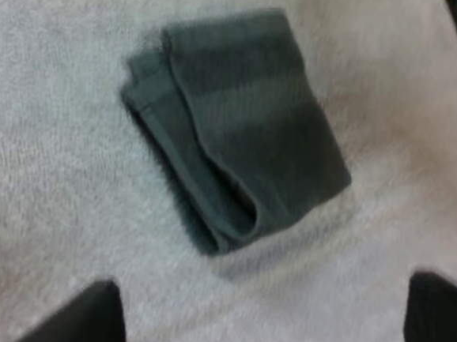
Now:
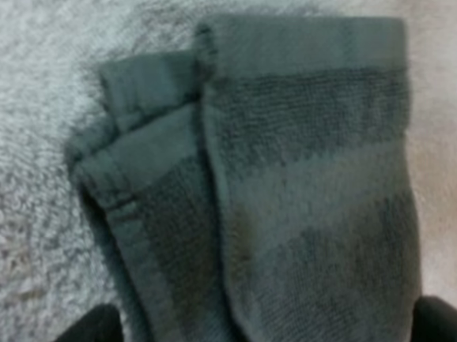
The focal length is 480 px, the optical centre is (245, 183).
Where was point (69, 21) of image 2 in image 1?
[113, 42]
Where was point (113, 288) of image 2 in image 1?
[155, 155]
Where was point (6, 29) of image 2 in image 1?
[89, 49]
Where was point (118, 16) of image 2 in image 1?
[133, 37]
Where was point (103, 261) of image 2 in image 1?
[147, 141]
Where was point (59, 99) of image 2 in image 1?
[114, 73]
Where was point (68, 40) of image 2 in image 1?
[113, 50]
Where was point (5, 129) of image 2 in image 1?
[95, 86]
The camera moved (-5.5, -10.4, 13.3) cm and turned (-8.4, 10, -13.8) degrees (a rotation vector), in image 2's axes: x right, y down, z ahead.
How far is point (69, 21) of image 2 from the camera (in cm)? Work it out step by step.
Same point in image 1: (113, 42)
Lens distortion: small
With the camera's turn undone = (113, 42) rotated by (8.4, -10, 13.8) degrees = (59, -92)
Disparity in y = -92 - 21 = -113 px
Pixels from centre = -92 - 183 = -275 px
Depth = (focal length * move down - pixels from centre * move ahead) / disparity = (480 * (-10.4) - (-275) * 13.3) / (-113) = (-4992 - (-3657.5)) / (-113) = -1334.5 / (-113) = 11.8 cm
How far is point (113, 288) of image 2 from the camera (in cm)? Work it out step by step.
Same point in image 1: (155, 155)
Lens distortion: small
With the camera's turn undone = (155, 155) rotated by (8.4, -10, 13.8) degrees = (81, 48)
Disparity in y = 48 - 288 = -240 px
Pixels from centre = 48 - 183 = -135 px
Depth = (focal length * move down - pixels from centre * move ahead) / disparity = (480 * (-10.4) - (-135) * 13.3) / (-240) = (-4992 - (-1795.5)) / (-240) = -3196.5 / (-240) = 13.3 cm
